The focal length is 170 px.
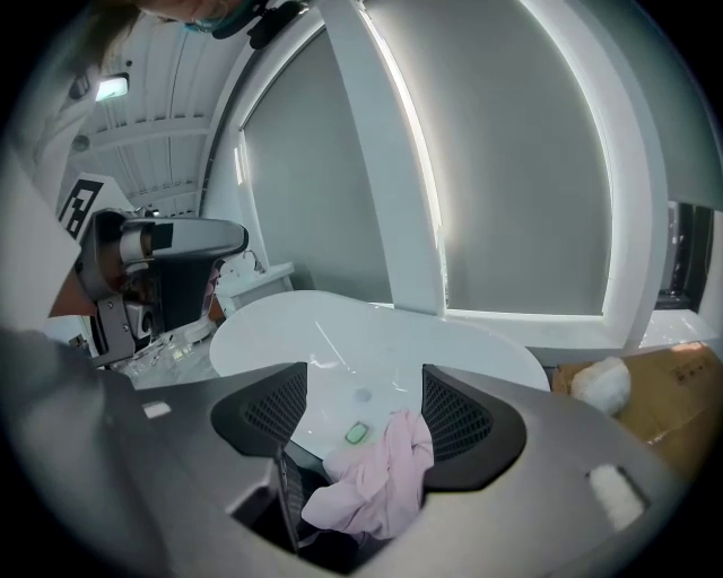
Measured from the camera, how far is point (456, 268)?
0.72 m

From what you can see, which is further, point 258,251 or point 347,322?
point 258,251

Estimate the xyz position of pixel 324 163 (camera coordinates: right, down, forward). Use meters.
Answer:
(-0.222, -0.726, 0.911)

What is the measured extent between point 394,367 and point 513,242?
769mm

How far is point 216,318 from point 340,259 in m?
2.89

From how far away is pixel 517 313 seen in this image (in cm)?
60.8

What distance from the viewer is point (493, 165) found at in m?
0.48

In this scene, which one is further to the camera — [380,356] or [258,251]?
[258,251]

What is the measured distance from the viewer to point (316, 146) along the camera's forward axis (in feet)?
2.94

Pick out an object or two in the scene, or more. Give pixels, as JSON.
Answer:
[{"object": "cloth", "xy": [373, 485]}, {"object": "dark slatted basket", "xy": [288, 501]}]

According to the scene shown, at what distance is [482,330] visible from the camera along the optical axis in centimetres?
51.4

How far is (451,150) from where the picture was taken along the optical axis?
547 mm

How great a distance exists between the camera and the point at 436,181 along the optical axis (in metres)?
0.63

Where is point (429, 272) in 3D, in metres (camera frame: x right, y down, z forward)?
(0.270, -0.037, 0.648)

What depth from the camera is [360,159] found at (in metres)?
0.78

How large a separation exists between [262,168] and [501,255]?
1.93m

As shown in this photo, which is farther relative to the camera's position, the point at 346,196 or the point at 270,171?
the point at 270,171

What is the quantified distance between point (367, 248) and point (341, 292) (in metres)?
0.42
